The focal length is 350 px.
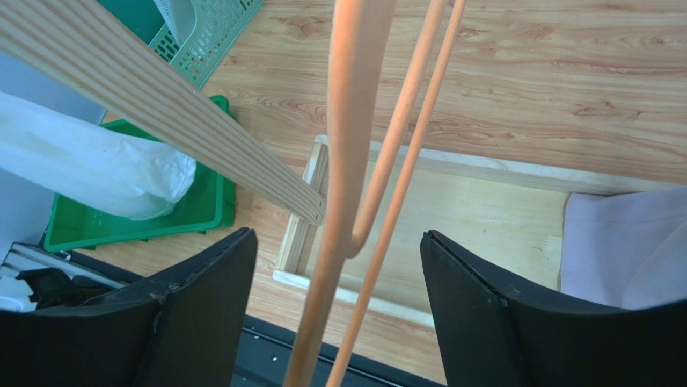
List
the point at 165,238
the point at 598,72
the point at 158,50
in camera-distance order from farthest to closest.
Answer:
the point at 158,50
the point at 165,238
the point at 598,72

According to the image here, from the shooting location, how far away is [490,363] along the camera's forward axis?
80 mm

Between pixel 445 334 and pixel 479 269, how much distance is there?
3.2cm

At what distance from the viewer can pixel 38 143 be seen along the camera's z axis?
42.9 centimetres

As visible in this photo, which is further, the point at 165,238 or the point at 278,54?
the point at 278,54

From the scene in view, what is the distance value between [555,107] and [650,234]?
8.65 inches

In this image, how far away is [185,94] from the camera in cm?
25.0

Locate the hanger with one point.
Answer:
(346, 161)

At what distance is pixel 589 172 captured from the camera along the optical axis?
437 millimetres

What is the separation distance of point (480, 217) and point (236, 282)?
0.45 m

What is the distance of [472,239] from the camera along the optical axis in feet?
1.62

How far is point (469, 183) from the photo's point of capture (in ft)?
1.70

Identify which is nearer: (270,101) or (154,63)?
(154,63)

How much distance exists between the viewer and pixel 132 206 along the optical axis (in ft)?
1.75

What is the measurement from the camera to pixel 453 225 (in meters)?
0.51

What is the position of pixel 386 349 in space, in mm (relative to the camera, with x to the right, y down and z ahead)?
(67, 221, 486)

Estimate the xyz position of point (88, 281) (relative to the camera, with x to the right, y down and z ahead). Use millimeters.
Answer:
(-474, 168, 646)

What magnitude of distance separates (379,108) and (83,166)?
1.481 ft
